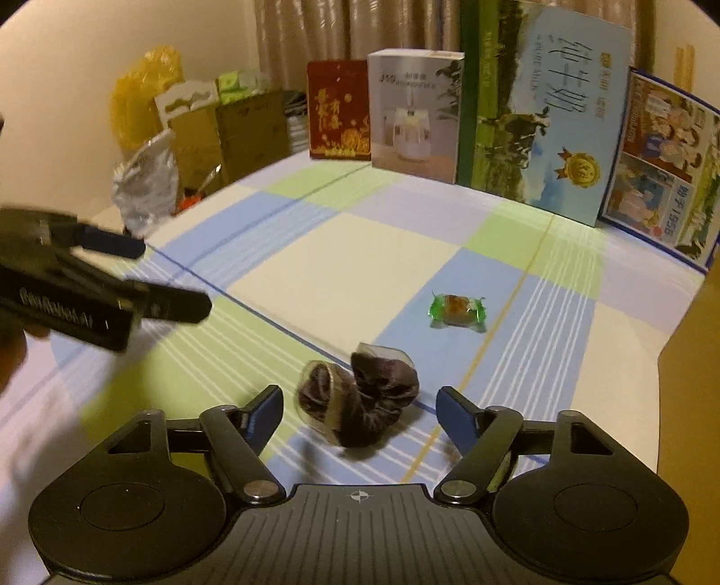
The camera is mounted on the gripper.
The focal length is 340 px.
### Using top-left origin pixel coordinates, which of the brown velvet scrunchie or the candy located at [448, 309] has the minimum vertical coordinate?
(a) the brown velvet scrunchie
(b) the candy
(b)

### Which vertical rule-of-thirds line is the cardboard box located at [243, 137] nearer to: left or right?
(a) right
(b) left
(b)

